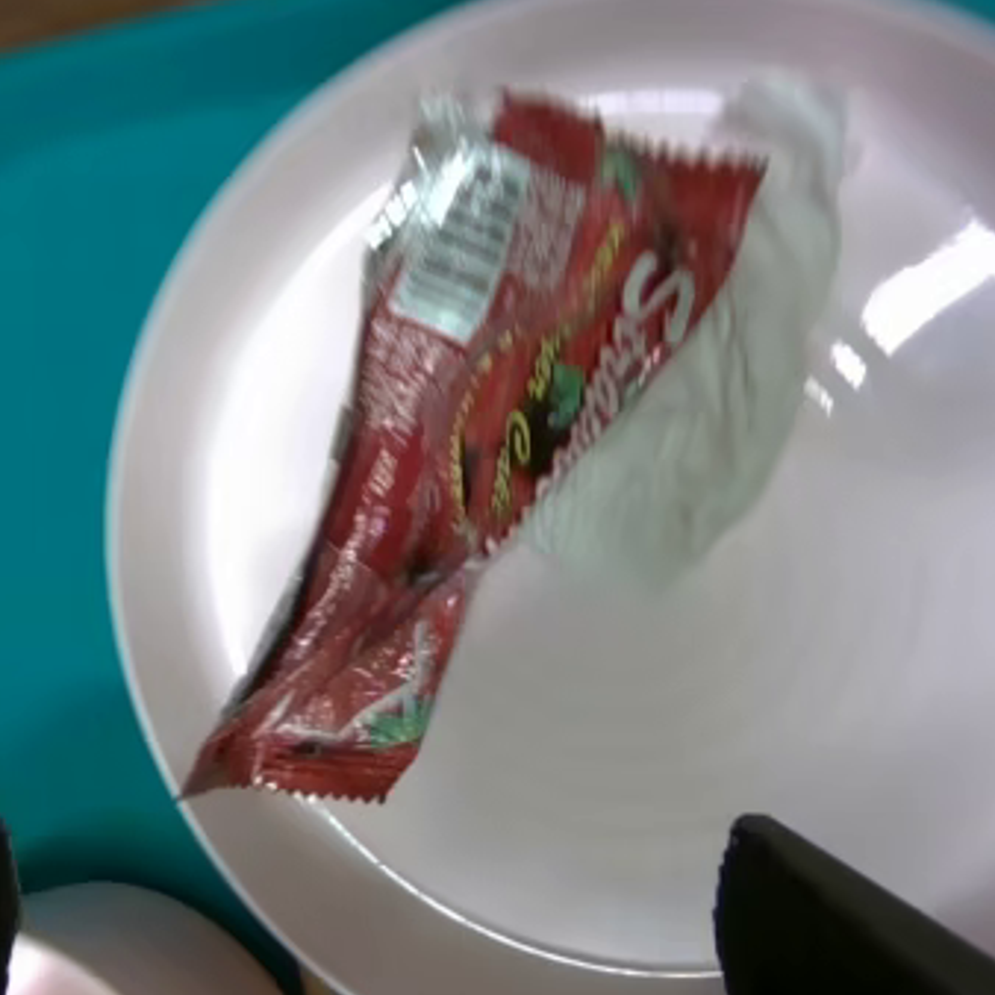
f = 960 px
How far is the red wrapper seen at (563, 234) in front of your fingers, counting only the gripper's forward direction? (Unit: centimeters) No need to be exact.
8 cm
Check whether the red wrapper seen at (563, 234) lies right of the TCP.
Yes
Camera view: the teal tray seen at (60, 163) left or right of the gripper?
Left
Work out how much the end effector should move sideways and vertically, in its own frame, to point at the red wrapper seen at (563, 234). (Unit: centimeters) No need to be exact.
Right: 3 cm, up: 5 cm
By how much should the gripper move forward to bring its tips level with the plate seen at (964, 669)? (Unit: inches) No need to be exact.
2 in
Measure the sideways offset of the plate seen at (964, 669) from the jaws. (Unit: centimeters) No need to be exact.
Right: 10 cm
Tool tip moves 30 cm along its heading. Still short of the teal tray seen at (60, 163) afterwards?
No
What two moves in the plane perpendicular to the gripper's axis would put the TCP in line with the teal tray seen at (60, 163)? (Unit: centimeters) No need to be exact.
Left: 7 cm, up: 5 cm
